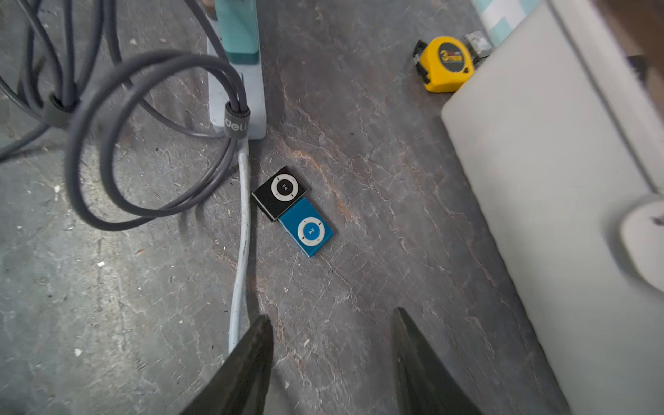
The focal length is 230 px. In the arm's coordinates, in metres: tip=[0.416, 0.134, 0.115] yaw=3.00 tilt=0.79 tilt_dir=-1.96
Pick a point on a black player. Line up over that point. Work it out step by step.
Black player: pixel (282, 191)
Spot straight below the gripper: (298, 305)
Gap right in the image ≈ -0.020 m
Gap up in the image ≈ 0.085 m
Image right, in the arm's axes = (cos(yaw), sin(yaw)) = (cos(3.00), sin(3.00)) = (-0.990, 0.141)
Image up, in the arm's axes = (-sin(yaw), cos(yaw)) = (-0.141, -0.990)
Move = gap right · image right + gap up · image up = -0.020 · (-0.990, 0.141) + 0.085 · (-0.141, -0.990) = (0.008, -0.087) m
New position = tip + move = (0.416, 0.134) + (0.008, -0.087) = (0.424, 0.047) m
Distance to move = √(0.008² + (-0.087)²) = 0.087 m
Lined up before moving (within 0.02 m)? 0.087 ≥ 0.02, so no
